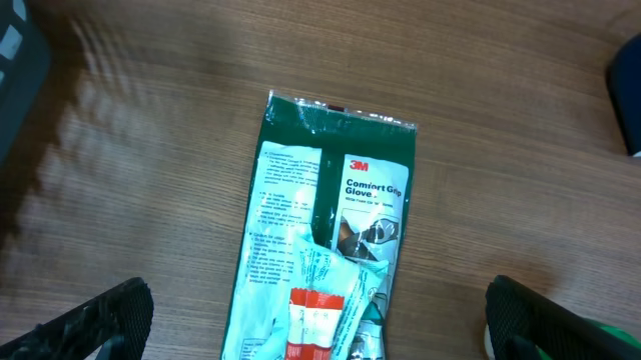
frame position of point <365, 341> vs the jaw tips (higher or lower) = lower
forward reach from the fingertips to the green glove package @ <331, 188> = 17 cm
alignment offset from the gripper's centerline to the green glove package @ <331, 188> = right 1 cm; down 5 cm
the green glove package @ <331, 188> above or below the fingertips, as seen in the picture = above
